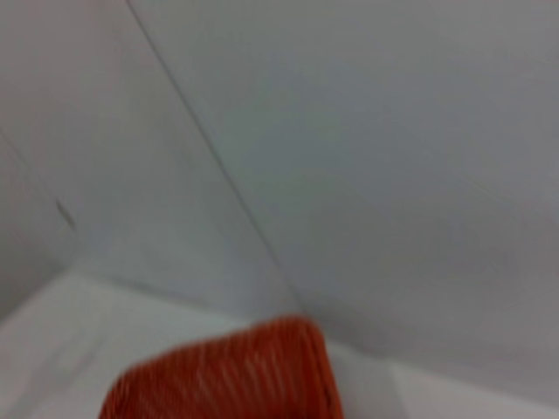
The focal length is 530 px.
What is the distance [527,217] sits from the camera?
11.55 inches

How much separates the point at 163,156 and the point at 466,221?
274mm

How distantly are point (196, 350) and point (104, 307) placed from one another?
13.80 inches

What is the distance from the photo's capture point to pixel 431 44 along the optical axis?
0.261 metres

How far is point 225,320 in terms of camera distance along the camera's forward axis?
63.8cm

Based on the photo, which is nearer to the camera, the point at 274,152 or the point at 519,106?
the point at 519,106

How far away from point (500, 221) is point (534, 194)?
0.097 feet

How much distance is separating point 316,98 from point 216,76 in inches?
3.21

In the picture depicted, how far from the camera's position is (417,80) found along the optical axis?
0.278 meters

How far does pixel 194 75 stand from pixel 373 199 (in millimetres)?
155

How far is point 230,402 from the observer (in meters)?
0.486

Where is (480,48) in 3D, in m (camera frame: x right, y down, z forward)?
(0.091, -0.076, 0.249)

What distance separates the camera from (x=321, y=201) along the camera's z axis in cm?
38.7

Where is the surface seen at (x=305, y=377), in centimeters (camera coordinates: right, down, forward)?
(1.7, 14.5, 46.2)

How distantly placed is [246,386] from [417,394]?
151 mm

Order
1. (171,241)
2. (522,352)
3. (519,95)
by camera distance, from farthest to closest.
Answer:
(171,241) → (522,352) → (519,95)

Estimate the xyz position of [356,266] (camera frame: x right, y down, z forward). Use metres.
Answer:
(0.056, 0.044, 0.416)

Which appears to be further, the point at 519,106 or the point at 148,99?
the point at 148,99

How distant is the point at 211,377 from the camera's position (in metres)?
0.488

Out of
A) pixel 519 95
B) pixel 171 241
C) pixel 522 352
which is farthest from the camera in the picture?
pixel 171 241

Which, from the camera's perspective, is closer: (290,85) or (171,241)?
(290,85)

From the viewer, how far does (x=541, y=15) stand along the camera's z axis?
0.226 meters

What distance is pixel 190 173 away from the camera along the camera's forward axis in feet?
1.533
